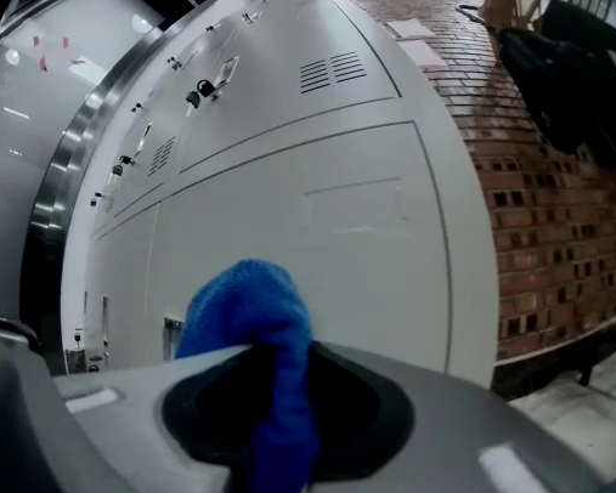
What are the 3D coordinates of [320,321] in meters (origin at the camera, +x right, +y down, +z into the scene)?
(0.008, 0.046, 0.108)

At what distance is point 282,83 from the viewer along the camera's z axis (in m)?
0.172

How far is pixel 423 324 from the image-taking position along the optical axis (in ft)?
0.290

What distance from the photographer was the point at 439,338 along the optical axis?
0.084 m

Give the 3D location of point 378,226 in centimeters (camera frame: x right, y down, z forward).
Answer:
(4.3, -1.2, 10.8)

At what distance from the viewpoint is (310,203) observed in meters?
0.126

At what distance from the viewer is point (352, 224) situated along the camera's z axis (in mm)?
114

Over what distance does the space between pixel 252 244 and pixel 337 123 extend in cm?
12.0

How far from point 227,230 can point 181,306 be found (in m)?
0.092

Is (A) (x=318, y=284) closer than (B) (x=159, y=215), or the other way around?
(A) (x=318, y=284)

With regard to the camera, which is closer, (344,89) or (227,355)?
(227,355)

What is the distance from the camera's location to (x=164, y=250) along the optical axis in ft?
0.583

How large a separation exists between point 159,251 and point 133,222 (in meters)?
0.136

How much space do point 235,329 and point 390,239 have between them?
102 millimetres

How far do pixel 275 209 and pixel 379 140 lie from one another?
0.303 feet

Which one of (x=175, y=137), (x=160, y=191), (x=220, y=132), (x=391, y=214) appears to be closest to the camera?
(x=391, y=214)

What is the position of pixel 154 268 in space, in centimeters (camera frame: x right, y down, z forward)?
(-18.6, 2.7, 17.9)

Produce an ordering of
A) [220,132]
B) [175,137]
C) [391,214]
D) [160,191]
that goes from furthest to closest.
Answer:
[175,137] > [160,191] > [220,132] > [391,214]

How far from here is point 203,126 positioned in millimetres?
209

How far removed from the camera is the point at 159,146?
0.260 meters

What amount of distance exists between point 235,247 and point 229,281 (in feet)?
0.171

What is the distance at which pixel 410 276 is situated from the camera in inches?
3.80

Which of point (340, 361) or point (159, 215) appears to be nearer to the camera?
point (340, 361)
